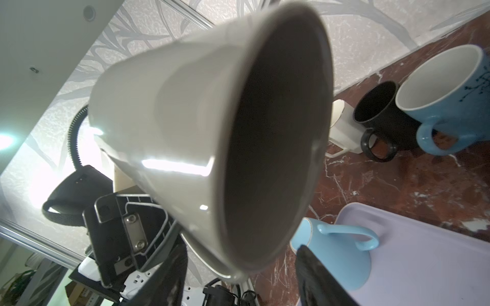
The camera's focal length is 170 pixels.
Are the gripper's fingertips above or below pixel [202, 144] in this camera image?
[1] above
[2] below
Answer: 2
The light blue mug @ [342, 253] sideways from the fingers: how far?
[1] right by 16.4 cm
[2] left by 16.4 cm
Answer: 1
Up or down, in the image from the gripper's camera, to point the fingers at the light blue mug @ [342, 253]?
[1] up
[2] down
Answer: 2
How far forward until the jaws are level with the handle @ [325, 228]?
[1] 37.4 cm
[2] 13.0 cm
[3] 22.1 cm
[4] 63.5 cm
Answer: 2
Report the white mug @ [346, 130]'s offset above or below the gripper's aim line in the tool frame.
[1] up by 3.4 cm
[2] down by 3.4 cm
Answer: 2
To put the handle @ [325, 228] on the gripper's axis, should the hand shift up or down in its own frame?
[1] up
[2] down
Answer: 2
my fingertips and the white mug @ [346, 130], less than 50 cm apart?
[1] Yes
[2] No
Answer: 1
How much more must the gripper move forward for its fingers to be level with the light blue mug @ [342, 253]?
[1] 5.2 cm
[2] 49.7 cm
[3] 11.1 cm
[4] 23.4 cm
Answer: 3
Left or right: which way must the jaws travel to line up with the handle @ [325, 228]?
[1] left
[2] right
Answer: 2
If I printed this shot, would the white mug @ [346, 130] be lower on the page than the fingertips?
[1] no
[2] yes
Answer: 1
